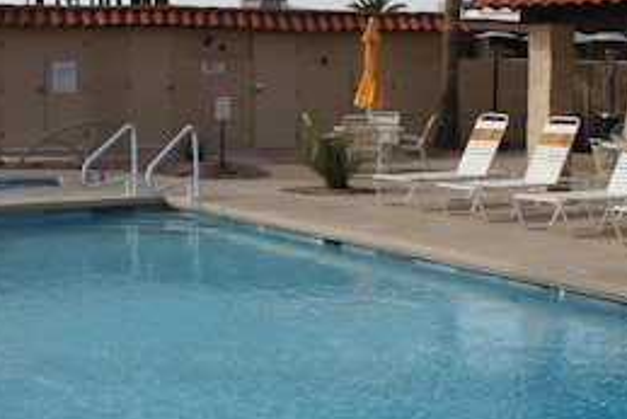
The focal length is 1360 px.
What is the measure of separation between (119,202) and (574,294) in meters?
7.32

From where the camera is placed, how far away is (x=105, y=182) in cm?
1831

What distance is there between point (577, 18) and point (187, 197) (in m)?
5.12

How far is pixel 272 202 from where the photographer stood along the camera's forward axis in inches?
644

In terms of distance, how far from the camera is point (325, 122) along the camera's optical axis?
1012 inches

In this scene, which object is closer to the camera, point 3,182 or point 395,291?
point 395,291

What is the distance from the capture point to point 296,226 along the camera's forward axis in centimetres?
1426

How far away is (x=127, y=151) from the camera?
23.2 m

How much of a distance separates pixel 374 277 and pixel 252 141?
43.3 ft

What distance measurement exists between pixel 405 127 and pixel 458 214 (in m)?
11.1

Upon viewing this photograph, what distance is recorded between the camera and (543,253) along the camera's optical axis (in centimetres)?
1200

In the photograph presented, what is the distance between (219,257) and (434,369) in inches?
196

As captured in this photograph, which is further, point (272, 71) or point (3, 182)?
point (272, 71)

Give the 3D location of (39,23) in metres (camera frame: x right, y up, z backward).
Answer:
(-4.62, 3.14, -22.90)

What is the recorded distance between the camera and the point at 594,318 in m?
10.2

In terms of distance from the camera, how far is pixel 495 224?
14227mm

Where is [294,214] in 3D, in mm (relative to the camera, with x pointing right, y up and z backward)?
(-217, -56, -15091)

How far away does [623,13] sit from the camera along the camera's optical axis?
15650mm

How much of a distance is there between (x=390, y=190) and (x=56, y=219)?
450 centimetres

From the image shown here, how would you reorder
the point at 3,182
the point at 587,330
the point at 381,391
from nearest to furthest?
the point at 381,391
the point at 587,330
the point at 3,182

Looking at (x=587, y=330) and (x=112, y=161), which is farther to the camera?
(x=112, y=161)

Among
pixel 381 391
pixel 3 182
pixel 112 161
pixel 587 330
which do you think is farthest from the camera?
pixel 112 161

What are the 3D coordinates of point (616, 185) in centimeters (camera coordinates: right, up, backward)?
(298, 23, -1355)
